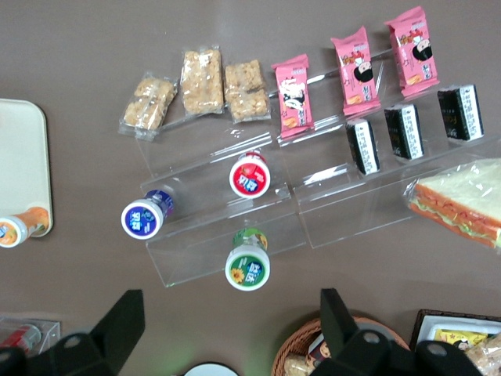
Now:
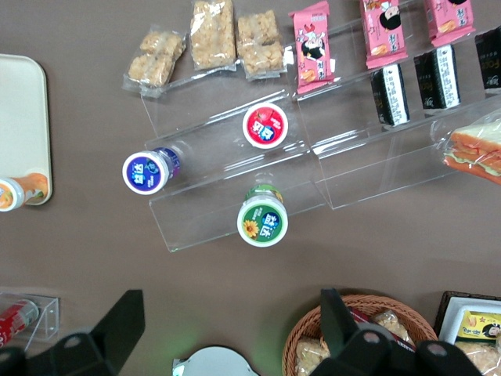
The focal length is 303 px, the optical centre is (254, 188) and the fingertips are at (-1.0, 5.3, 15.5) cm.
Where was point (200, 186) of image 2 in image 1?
[192, 229]
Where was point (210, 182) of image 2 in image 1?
[201, 225]
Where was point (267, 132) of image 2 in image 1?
[251, 185]
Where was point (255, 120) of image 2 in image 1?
[240, 174]
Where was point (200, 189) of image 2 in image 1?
[192, 230]
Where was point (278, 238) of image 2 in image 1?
[261, 283]
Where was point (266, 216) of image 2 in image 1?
[251, 265]
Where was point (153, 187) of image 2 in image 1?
[149, 232]
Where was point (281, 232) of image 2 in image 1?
[264, 277]
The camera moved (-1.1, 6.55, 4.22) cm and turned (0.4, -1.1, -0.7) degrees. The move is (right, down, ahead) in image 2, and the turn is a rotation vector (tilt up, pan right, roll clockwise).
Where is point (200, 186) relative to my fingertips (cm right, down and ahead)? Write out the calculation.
Same point in image 1: (192, 229)
Lens distortion: small
With the camera's turn undone = (192, 229) rotated by (-0.4, 1.1, 0.7) degrees = (197, 230)
Disparity in y = 230 − 186 = 44 px
Pixels from centre = 230 − 188 = 42 px
Depth = (focal length × move down − pixels from centre × move ahead) / disparity = (303 × 6.55 − 42 × 4.22) / 44 = (1984.65 − 177.24) / 44 = 1807.41 / 44 = 41.1 cm
Right of the camera = (x − centre x) × depth / focal length = (200 − 254) × 41.1 / 303 = -7.3 cm
Down from the camera = (y − centre y) × depth / focal length = (186 − 188) × 41.1 / 303 = -0.3 cm
Offset = (right, down, depth) − fingertips = (-7.3, -0.3, 41.1) − (-1.0, 5.3, 15.5) = (-6.3, -5.6, 25.6) cm
If I closed now, would that point be between the fingertips? no
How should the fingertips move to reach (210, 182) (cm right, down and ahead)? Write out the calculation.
Same point in image 1: (201, 225)
Lens distortion: small
With the camera's turn undone = (201, 225) rotated by (-0.4, 1.1, 0.7) degrees = (206, 226)
Disparity in y = 226 − 182 = 44 px
Pixels from centre = 226 − 188 = 38 px
Depth = (focal length × move down − pixels from centre × move ahead) / disparity = (303 × 6.55 − 38 × 4.22) / 44 = (1984.65 − 160.36) / 44 = 1824.29 / 44 = 41.5 cm
Right of the camera = (x − centre x) × depth / focal length = (210 − 254) × 41.5 / 303 = -6.0 cm
Down from the camera = (y − centre y) × depth / focal length = (182 − 188) × 41.5 / 303 = -0.8 cm
Offset = (right, down, depth) − fingertips = (-6.0, -0.8, 41.5) − (-1.0, 5.3, 15.5) = (-5.0, -6.1, 26.0) cm
If I closed now, would that point be between the fingertips? no
